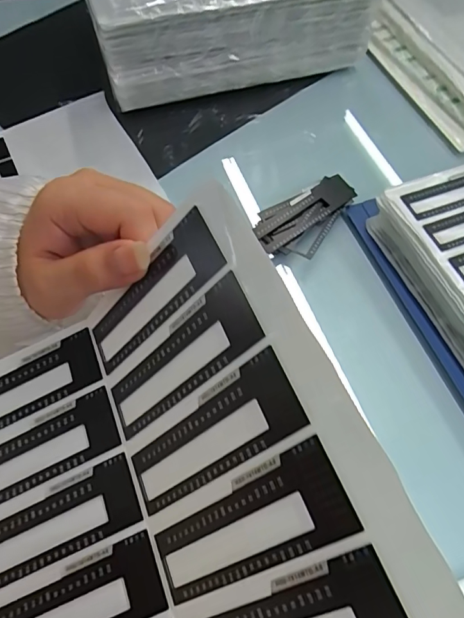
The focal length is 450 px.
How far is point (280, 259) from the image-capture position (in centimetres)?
36.6

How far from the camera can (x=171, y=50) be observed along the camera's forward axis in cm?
40.0

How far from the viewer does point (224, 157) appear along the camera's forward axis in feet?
1.754

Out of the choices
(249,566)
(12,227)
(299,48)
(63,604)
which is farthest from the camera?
(299,48)

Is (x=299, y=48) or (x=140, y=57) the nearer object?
(x=140, y=57)

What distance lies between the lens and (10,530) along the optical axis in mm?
197

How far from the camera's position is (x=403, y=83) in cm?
47.7

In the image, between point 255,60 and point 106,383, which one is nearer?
point 106,383

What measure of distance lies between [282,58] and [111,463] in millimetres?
418

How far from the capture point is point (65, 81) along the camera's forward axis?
2.555 feet

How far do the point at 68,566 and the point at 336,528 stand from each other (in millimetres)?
118

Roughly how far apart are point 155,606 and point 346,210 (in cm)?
32.5

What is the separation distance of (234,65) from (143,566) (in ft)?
1.411

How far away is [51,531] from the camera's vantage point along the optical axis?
0.629ft

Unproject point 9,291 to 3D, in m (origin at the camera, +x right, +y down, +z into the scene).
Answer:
(-0.111, -0.009, 0.219)

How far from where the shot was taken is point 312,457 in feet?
0.461

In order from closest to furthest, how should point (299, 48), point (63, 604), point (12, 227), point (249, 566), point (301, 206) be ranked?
point (249, 566) < point (63, 604) < point (12, 227) < point (301, 206) < point (299, 48)

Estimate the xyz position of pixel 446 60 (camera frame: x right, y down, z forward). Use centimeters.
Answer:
(21.4, -24.9, 44.4)

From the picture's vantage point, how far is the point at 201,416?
0.171 m

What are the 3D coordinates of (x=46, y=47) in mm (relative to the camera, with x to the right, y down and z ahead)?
(-269, -380, 629)

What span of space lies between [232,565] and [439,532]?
26.5 cm

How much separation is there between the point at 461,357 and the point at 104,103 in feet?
1.265
